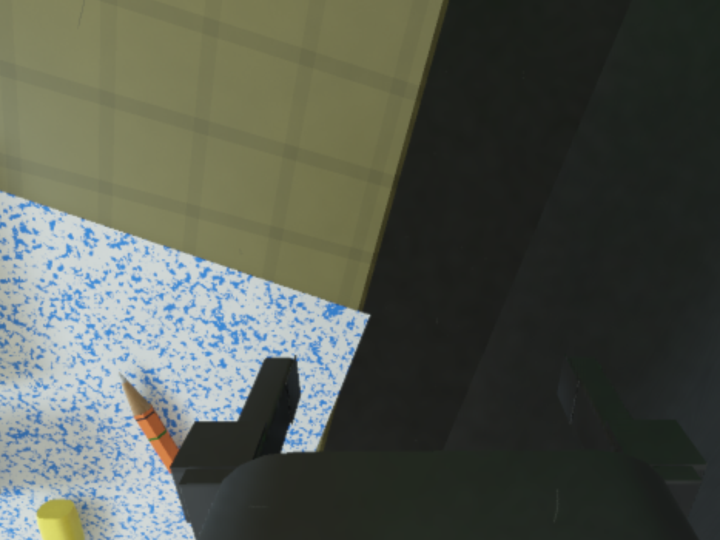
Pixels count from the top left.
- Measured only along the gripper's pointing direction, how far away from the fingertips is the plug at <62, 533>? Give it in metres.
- 0.017 metres.
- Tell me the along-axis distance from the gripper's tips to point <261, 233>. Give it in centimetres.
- 3.4 centimetres.
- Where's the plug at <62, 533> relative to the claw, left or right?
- Left.
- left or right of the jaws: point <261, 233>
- Left.
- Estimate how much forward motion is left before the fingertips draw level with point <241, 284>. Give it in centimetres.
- 3.3 centimetres.
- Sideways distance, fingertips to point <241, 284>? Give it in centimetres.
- 7.6 centimetres to the left.
